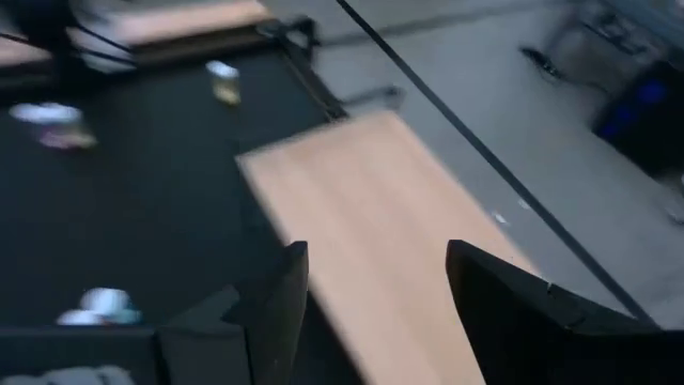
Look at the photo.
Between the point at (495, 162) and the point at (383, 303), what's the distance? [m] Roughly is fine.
1.8 m

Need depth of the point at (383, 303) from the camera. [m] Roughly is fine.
0.3 m

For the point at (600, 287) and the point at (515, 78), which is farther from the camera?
the point at (515, 78)

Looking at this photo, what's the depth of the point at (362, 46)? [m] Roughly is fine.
2.2 m

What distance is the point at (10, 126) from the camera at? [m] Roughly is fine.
0.5 m

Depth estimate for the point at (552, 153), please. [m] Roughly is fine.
1.9 m

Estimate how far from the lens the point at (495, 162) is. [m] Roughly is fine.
1.8 m

